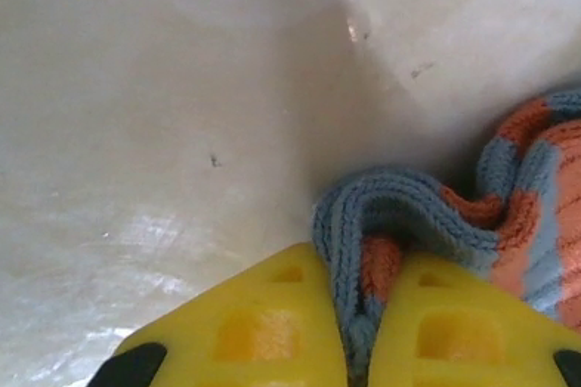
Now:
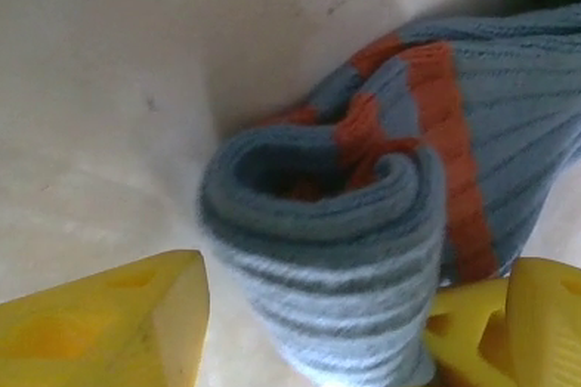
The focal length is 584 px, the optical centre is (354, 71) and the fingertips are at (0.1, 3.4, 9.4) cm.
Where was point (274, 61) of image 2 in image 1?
[350, 123]
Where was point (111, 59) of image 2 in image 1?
[173, 116]
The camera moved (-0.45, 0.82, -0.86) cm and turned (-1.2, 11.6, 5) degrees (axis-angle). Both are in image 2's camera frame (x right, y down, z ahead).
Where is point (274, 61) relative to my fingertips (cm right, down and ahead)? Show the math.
In image 1: (350, 123)
Lens distortion: small
With the camera's turn undone = (350, 123) rotated by (1.2, -11.6, -5) degrees = (234, 117)
Parallax in y = 117 - 61 = 56 px
Pixels from centre = 117 - 71 = 46 px
Depth = (focal length * move down - pixels from centre * move ahead) / parallax = (584 * 0.82 - 46 * (-0.86)) / 56 = (478.88 - (-39.56)) / 56 = 518.44 / 56 = 9.3 cm
Right of the camera = (x - centre x) * depth / focal length = (274 - 354) * 9.3 / 584 = -1.3 cm
Down from the camera = (y - centre y) * depth / focal length = (61 - 71) * 9.3 / 584 = -0.2 cm
From the fingertips = (right, down, depth) - fingertips = (-1.3, -0.2, 9.3) - (0.1, 3.4, 9.4) = (-1.4, -3.6, -0.1) cm
Between the fingers? no
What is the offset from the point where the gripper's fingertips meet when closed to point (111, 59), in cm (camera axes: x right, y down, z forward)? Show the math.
In image 1: (173, 116)
Lens distortion: small
With the camera's turn undone = (173, 116) rotated by (1.2, -11.6, -5) degrees = (38, 130)
Parallax in x = 38 - 111 = -73 px
Pixels from centre = 38 - 354 = -316 px
Depth = (focal length * move right - pixels from centre * move ahead) / parallax = (584 * (-0.45) - (-316) * (-0.86)) / (-73) = (-262.8 - 271.76) / (-73) = -534.56 / (-73) = 7.3 cm
Right of the camera = (x - centre x) * depth / focal length = (111 - 354) * 7.3 / 584 = -3.0 cm
Down from the camera = (y - centre y) * depth / focal length = (59 - 71) * 7.3 / 584 = -0.1 cm
From the fingertips = (right, down, depth) - fingertips = (-3.0, -0.1, 7.3) - (0.1, 3.4, 9.4) = (-3.1, -3.5, -2.1) cm
Between the fingers? no
